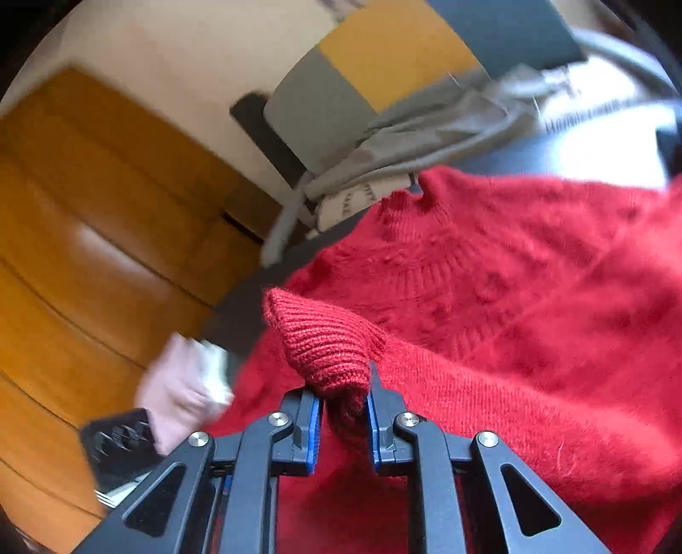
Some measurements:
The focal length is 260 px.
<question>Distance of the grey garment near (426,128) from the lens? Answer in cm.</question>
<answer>About 53.5 centimetres</answer>
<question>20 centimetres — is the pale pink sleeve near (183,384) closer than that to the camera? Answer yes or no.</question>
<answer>No</answer>
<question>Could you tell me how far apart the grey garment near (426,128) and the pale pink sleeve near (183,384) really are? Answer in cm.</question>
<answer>About 76.9 centimetres</answer>
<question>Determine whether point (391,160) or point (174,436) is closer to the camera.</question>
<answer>Point (174,436)</answer>
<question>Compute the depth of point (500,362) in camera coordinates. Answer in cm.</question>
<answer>About 14.1 centimetres</answer>
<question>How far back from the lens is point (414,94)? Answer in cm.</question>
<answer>About 54.2 centimetres</answer>
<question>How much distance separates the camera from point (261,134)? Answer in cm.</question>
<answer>About 93.6 centimetres</answer>
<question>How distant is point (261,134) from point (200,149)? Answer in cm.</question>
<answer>About 48.8 centimetres</answer>
